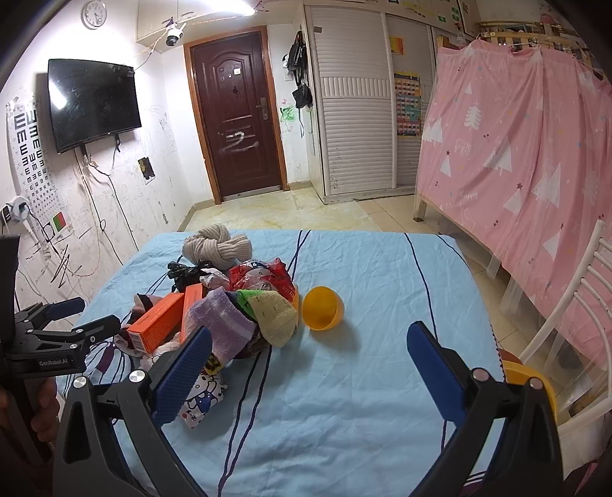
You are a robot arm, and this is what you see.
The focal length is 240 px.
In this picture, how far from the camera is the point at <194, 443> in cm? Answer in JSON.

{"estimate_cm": 13.1}

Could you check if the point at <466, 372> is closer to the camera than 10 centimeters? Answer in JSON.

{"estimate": true}

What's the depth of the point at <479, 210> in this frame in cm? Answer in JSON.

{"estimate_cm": 112.3}

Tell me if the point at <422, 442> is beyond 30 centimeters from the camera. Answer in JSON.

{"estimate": false}

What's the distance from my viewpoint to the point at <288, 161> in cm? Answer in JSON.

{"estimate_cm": 251.3}

